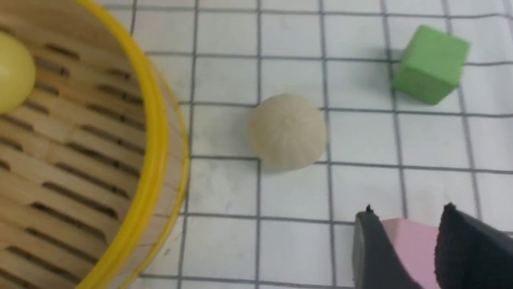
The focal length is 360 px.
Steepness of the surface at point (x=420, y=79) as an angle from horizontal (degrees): 88°
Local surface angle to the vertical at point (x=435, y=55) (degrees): 88°
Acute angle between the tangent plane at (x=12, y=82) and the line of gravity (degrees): 12°
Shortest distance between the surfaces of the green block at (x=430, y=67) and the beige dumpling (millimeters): 58 mm
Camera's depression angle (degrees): 71°
